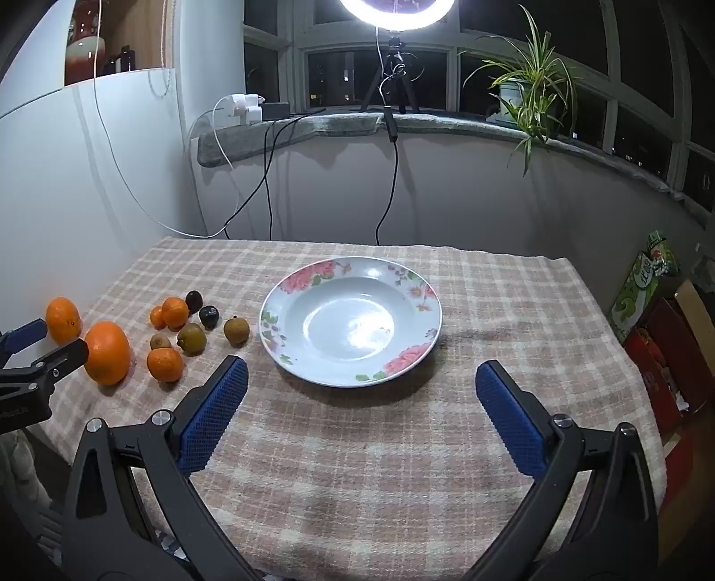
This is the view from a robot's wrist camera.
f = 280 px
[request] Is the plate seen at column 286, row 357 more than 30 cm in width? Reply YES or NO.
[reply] NO
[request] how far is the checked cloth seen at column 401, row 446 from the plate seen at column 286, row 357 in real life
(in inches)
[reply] 4.7 in
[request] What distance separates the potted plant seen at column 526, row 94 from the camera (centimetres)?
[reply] 31.2 cm
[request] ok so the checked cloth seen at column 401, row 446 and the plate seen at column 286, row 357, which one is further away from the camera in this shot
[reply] The plate
